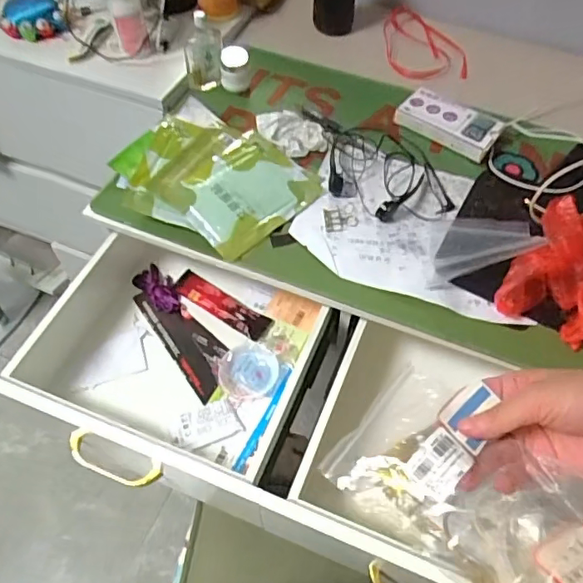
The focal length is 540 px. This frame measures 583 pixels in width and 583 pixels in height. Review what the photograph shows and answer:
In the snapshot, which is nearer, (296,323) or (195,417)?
(195,417)

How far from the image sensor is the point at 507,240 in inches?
24.64

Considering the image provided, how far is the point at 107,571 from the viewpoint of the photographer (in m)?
1.18

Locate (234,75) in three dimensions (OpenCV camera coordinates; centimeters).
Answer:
(-8.0, -30.7, 77.0)

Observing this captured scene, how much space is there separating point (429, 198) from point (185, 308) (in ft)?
1.15

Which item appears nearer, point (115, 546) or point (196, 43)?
point (196, 43)

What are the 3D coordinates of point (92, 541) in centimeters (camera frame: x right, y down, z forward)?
(-43.2, 54.5, 121.0)

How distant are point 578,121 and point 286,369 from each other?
1.883ft

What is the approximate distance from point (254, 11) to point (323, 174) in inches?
15.68

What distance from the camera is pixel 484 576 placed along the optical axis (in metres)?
0.46

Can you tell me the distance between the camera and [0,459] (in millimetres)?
1251

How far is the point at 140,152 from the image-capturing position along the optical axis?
714 millimetres

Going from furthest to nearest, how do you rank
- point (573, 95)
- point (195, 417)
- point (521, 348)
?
1. point (573, 95)
2. point (195, 417)
3. point (521, 348)

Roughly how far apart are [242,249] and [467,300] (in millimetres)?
260

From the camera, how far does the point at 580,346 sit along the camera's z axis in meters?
0.55

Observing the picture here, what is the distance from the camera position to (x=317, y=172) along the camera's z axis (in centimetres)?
70.4

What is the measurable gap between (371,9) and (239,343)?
664mm

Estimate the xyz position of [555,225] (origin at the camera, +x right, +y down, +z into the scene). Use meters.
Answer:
(0.283, -0.070, 0.569)

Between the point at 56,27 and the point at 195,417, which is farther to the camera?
the point at 56,27

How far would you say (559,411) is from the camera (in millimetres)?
322

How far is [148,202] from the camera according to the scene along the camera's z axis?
63.9cm

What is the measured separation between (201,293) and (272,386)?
0.16m

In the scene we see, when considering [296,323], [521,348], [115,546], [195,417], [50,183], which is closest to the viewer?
[521,348]
